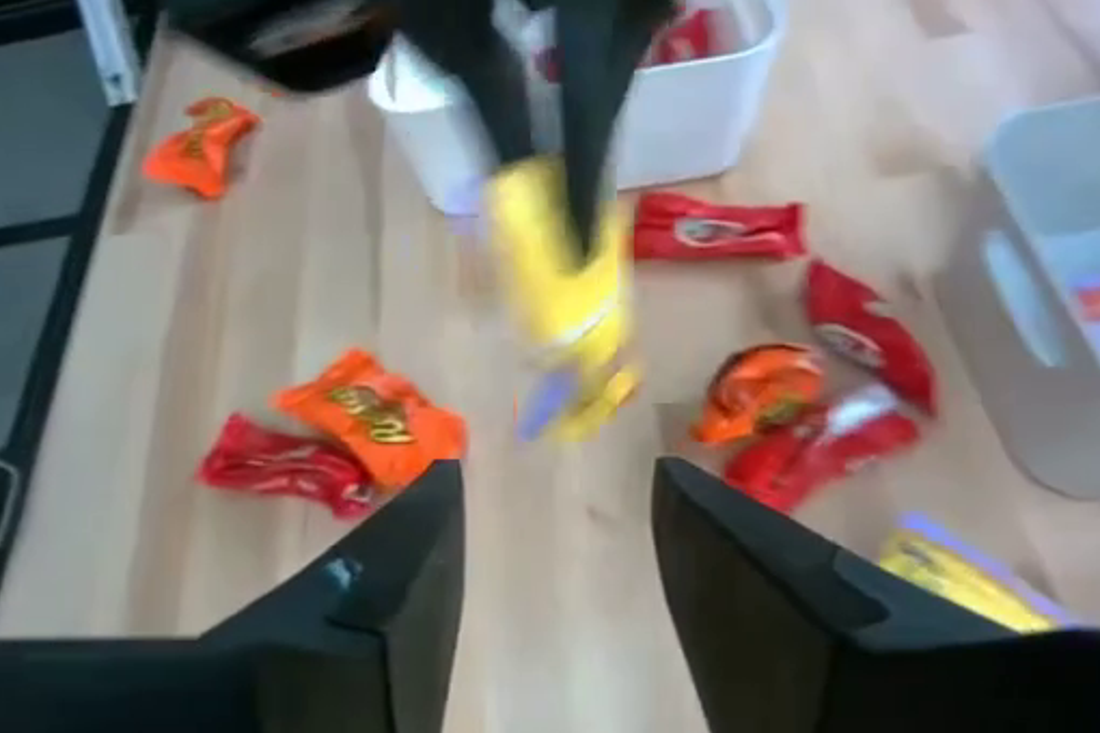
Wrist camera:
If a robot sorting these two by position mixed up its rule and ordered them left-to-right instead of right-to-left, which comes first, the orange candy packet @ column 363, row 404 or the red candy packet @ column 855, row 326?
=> the orange candy packet
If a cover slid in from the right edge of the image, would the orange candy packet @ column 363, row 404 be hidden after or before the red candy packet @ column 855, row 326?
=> after
